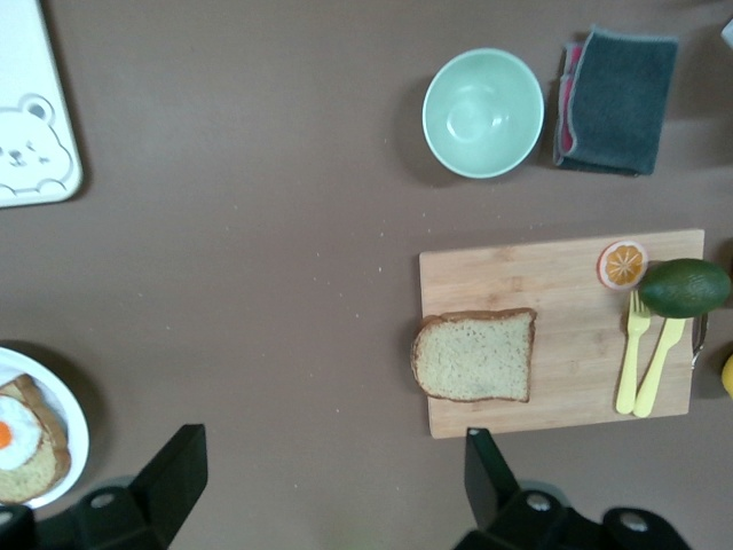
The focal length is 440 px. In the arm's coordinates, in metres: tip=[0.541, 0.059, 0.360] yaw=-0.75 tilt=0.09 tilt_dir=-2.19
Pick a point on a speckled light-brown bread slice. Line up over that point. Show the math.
Speckled light-brown bread slice: pixel (472, 355)
Spot straight below the gripper: (353, 265)
Error right in the image ≈ 0.138 m
Error up in the image ≈ -0.104 m
Image right, in the arm's axes = (cos(yaw), sin(yaw)) = (cos(-0.75), sin(-0.75)) = (0.732, -0.682)
Image up, in the arm's axes = (-sin(yaw), cos(yaw)) = (0.682, 0.732)
Move = error right · image right + error up · image up = 0.138 · (0.732, -0.682) + (-0.104) · (0.682, 0.732) = (0.030, -0.170) m
New position = tip + move = (0.541, 0.059) + (0.030, -0.170) = (0.571, -0.111) m
Distance to move = √(0.030² + (-0.170)²) = 0.173 m
Already lined up (within 0.02 m)? 0.173 ≥ 0.02, so no
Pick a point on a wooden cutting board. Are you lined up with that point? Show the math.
Wooden cutting board: pixel (551, 277)
Spot straight below the gripper: (353, 265)
Error right in the image ≈ 0.231 m
Error up in the image ≈ -0.015 m
Image right, in the arm's axes = (cos(yaw), sin(yaw)) = (cos(-0.75), sin(-0.75)) = (0.732, -0.682)
Image up, in the arm's axes = (-sin(yaw), cos(yaw)) = (0.682, 0.732)
Move = error right · image right + error up · image up = 0.231 · (0.732, -0.682) + (-0.015) · (0.682, 0.732) = (0.159, -0.169) m
New position = tip + move = (0.541, 0.059) + (0.159, -0.169) = (0.700, -0.110) m
Distance to move = √(0.159² + (-0.169)²) = 0.232 m
Lined up (within 0.02 m)? 0.232 ≥ 0.02, so no
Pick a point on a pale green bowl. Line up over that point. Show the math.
Pale green bowl: pixel (485, 103)
Spot straight below the gripper: (353, 265)
Error right in the image ≈ 0.143 m
Error up in the image ≈ 0.177 m
Image right, in the arm's axes = (cos(yaw), sin(yaw)) = (cos(-0.75), sin(-0.75)) = (0.732, -0.682)
Image up, in the arm's axes = (-sin(yaw), cos(yaw)) = (0.682, 0.732)
Move = error right · image right + error up · image up = 0.143 · (0.732, -0.682) + 0.177 · (0.682, 0.732) = (0.225, 0.032) m
New position = tip + move = (0.541, 0.059) + (0.225, 0.032) = (0.766, 0.091) m
Distance to move = √(0.225² + 0.032²) = 0.227 m
Already lined up (within 0.02 m)? 0.227 ≥ 0.02, so no
